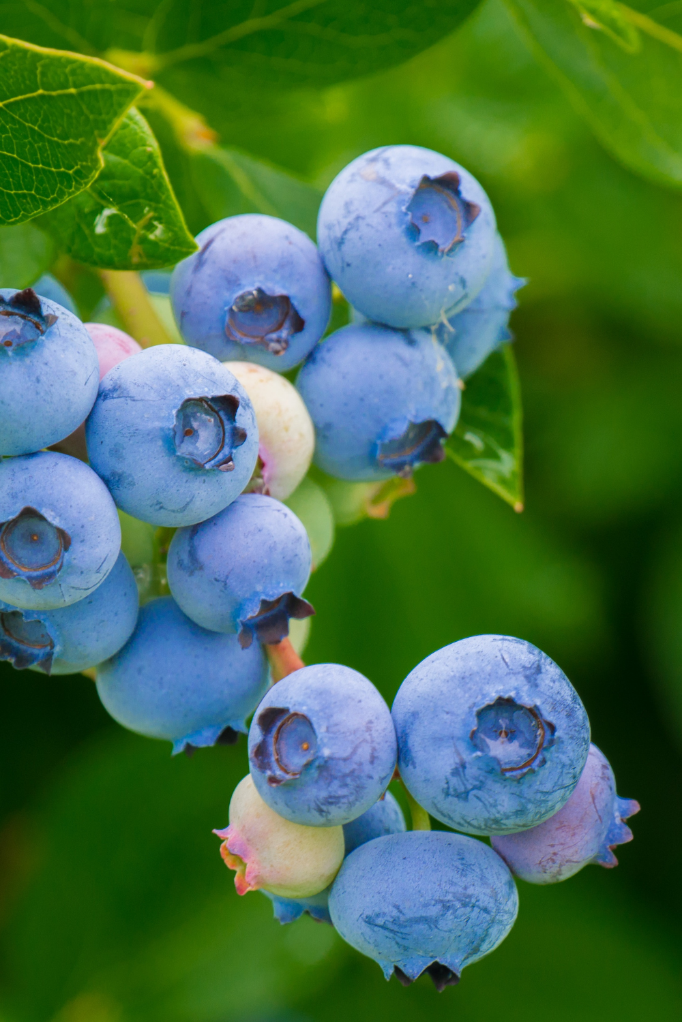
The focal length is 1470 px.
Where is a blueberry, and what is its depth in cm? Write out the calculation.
Position in the image: (490, 735)
Edges: (445, 647), (535, 825)
Size in pixels = √((535 - 445)² + (825 - 647)²) = 199 px
Physical size ≈ 1.5 cm
Depth = focal length · physical size / size in pixels = 1470 · 1.5 / 199 = 11.1 cm
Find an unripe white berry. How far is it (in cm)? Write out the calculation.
Position in the image: (278, 427)
Edges: (261, 366), (294, 488)
Size in pixels = √((294 - 261)² + (488 - 366)²) = 126 px
Physical size ≈ 1.1 cm
Depth = focal length · physical size / size in pixels = 1470 · 1.1 / 126 = 12.8 cm
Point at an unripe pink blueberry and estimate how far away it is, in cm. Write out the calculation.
Position in the image: (573, 830)
Edges: (516, 875), (616, 794)
Size in pixels = √((616 - 516)² + (875 - 794)²) = 129 px
Physical size ≈ 1.0 cm
Depth = focal length · physical size / size in pixels = 1470 · 1.0 / 129 = 11.4 cm
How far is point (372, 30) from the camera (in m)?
0.155
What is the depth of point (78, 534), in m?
0.110
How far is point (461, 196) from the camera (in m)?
0.128
